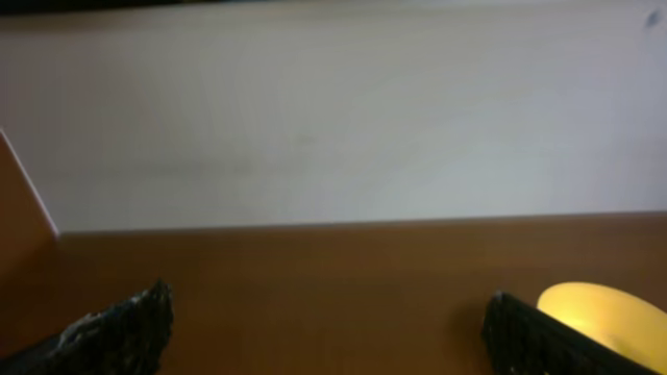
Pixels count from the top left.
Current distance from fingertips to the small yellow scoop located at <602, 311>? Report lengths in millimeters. 392
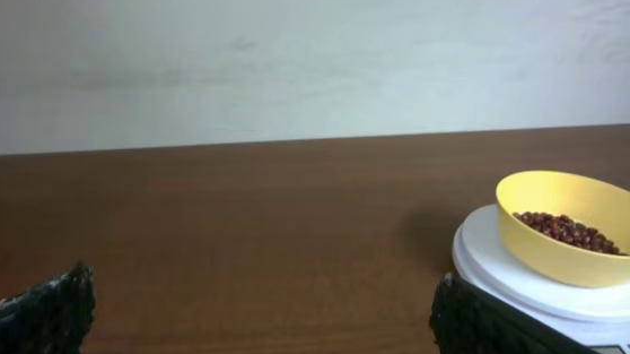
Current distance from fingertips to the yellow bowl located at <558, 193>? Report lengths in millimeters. 388
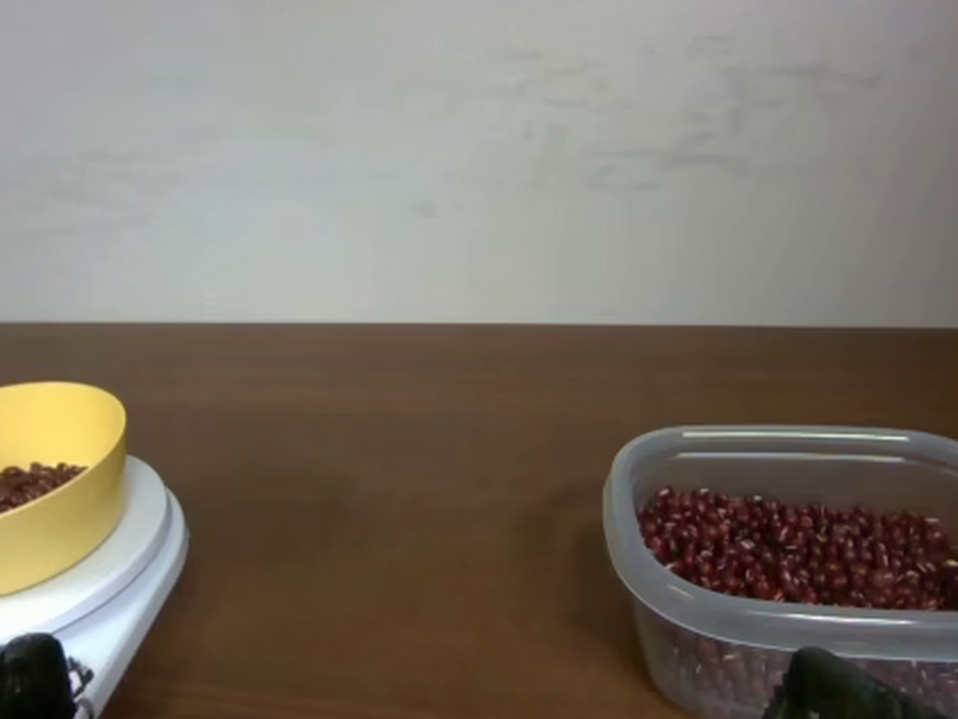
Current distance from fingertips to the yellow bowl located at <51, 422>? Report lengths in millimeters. 337
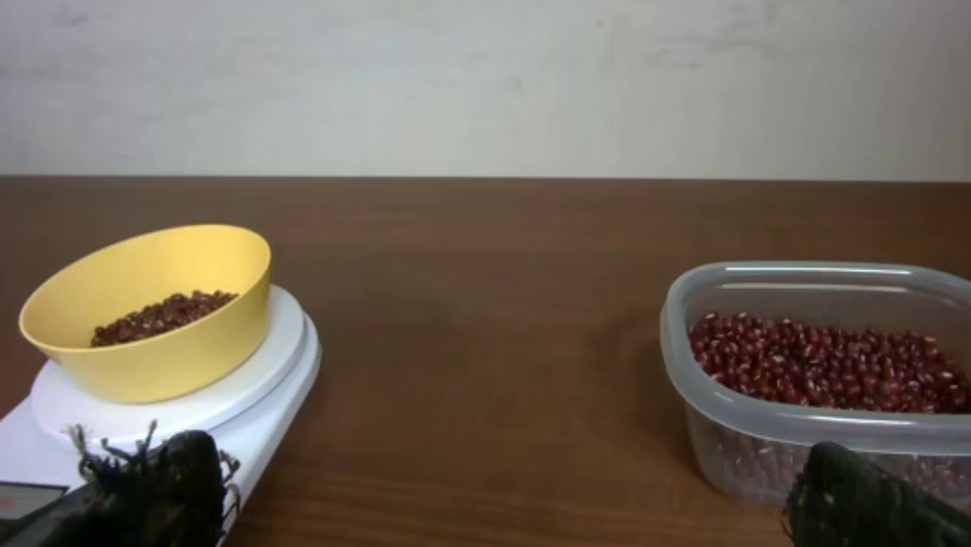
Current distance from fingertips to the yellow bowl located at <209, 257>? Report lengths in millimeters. 337
